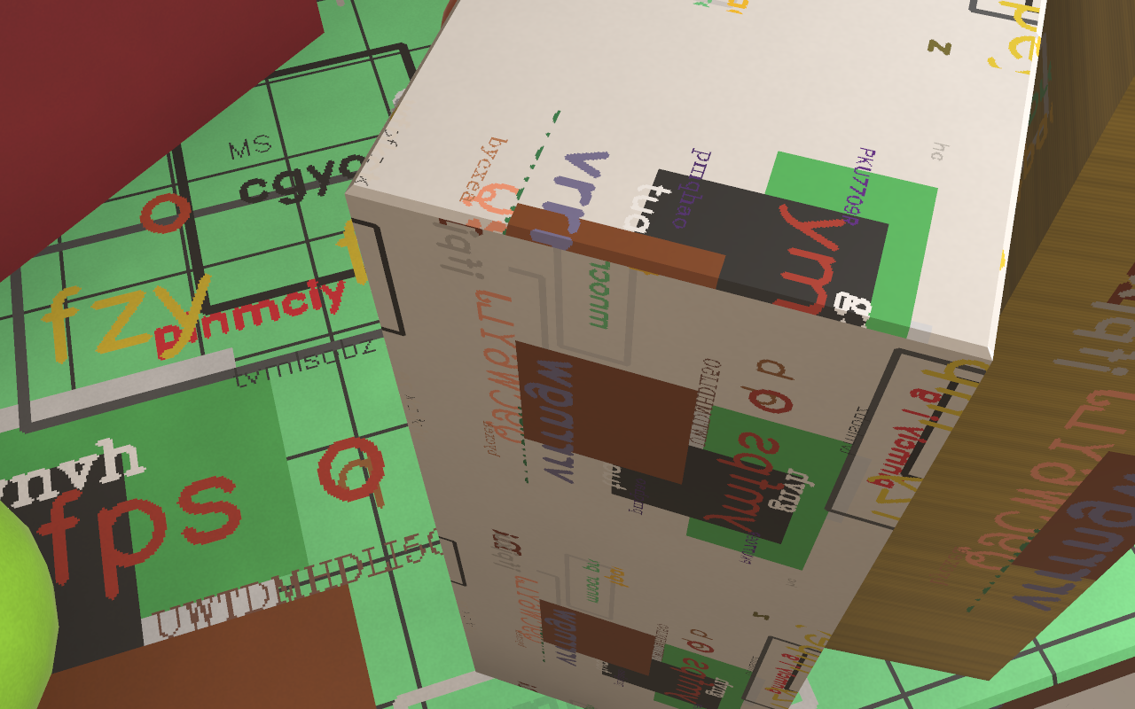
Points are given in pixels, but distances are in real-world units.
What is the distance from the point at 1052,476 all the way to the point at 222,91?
0.911ft

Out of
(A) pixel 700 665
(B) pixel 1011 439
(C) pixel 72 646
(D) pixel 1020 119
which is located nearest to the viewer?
(D) pixel 1020 119

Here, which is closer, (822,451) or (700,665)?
(822,451)

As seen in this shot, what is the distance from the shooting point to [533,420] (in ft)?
0.47

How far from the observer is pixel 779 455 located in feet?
0.42

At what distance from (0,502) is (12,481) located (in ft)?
0.18

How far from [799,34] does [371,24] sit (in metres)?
0.28

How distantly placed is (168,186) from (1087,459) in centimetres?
27.3

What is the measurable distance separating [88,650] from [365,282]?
0.397 feet

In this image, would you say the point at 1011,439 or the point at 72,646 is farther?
the point at 72,646

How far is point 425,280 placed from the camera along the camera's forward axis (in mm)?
123

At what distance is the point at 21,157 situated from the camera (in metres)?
0.30

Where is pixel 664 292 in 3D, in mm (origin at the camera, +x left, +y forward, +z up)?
(-10, 110, 6)

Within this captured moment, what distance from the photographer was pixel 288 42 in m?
0.36

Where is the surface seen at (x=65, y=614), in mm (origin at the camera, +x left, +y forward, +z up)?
(121, 264, -63)

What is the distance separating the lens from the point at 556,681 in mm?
239

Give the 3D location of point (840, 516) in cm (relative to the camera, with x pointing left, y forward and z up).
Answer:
(-3.4, 13.6, -2.0)

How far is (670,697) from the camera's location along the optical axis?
22.1 centimetres

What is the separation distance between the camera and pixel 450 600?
0.869 feet

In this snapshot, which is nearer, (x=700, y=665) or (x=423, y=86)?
(x=423, y=86)

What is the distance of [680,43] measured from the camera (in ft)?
0.41

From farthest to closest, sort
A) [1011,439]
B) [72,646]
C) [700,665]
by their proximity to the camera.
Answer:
[72,646] → [700,665] → [1011,439]

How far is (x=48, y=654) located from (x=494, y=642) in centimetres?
9.3
